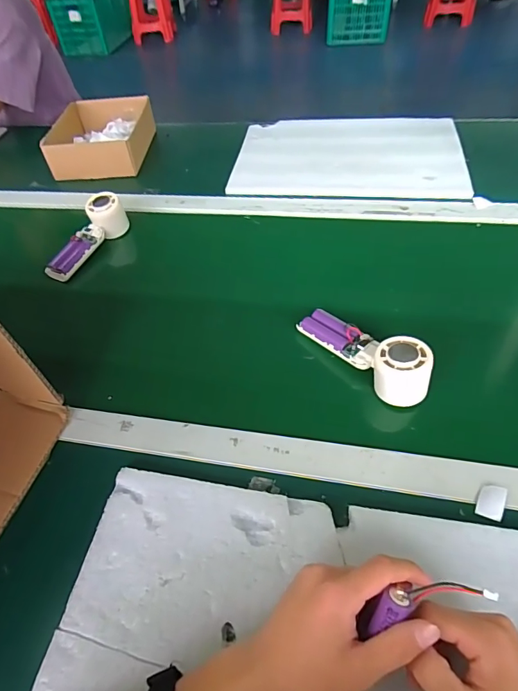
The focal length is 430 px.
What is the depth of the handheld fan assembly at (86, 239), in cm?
66.6
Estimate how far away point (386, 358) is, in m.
0.458
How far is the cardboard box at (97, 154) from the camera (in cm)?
86.7
